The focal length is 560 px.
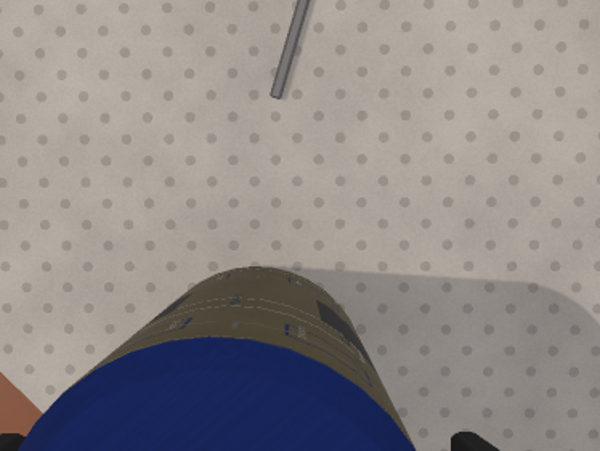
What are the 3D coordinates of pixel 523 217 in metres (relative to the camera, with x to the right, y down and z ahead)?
(0.076, -0.003, 0.193)

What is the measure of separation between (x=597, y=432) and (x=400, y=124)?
127 millimetres

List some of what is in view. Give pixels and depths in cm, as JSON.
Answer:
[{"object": "can", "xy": [225, 435], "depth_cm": 8.3}]

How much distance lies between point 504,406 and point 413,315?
0.045 metres

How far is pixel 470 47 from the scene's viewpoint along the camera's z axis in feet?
0.626

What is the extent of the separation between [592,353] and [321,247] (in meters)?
0.100

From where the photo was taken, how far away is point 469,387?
0.640 ft

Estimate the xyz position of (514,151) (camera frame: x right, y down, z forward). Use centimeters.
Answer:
(7.2, -2.5, 19.2)

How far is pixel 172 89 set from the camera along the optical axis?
0.190 metres

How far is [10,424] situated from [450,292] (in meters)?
0.164

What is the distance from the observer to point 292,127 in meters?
0.191

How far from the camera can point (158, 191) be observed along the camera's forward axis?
191 millimetres

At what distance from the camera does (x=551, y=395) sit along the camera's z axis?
0.195 metres

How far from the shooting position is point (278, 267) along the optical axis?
0.193m

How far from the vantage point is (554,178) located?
193mm
